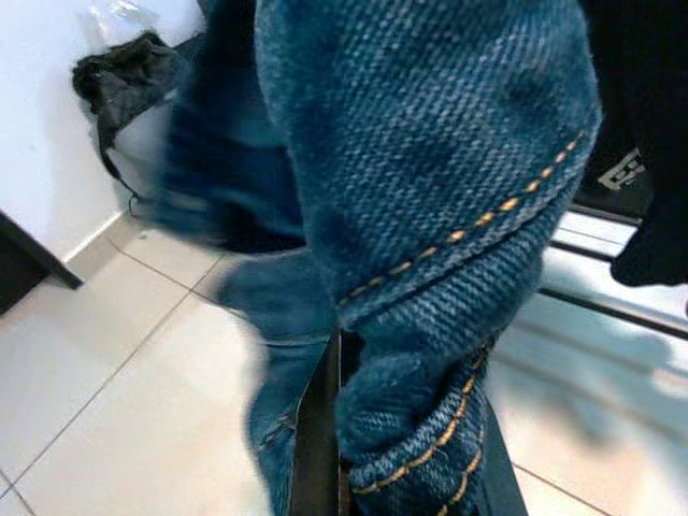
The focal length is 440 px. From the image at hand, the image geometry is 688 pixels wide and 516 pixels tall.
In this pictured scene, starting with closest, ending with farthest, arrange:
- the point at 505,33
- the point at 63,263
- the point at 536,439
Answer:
the point at 505,33 < the point at 536,439 < the point at 63,263

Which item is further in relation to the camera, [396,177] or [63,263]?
[63,263]

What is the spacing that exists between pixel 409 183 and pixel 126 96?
3.538 ft

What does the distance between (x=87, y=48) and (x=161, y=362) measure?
74.1 cm

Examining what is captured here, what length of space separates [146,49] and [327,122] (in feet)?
3.650

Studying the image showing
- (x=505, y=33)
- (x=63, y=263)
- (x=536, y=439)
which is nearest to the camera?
(x=505, y=33)

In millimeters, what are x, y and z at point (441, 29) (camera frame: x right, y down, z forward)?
(13, -30, 59)

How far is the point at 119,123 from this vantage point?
96.4cm

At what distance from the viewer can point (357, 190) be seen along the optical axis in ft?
0.203

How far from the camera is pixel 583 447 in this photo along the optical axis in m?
0.718

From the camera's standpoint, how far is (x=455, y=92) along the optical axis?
61 millimetres

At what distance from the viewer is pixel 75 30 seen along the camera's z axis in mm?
980

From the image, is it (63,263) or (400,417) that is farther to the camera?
(63,263)

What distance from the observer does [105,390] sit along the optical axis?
0.957 metres

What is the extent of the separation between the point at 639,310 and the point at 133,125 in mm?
1100

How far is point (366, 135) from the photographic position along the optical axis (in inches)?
2.49

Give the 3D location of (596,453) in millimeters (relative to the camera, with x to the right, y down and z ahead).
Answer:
(417, 332, 710)

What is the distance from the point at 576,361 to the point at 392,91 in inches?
34.70

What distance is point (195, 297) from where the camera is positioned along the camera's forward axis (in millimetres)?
1046

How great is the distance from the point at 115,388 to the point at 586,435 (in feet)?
3.091

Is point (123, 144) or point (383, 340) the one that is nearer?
point (383, 340)

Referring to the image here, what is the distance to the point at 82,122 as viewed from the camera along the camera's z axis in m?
1.042

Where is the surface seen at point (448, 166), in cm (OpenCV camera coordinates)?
(1.5, -1.2, 6.2)
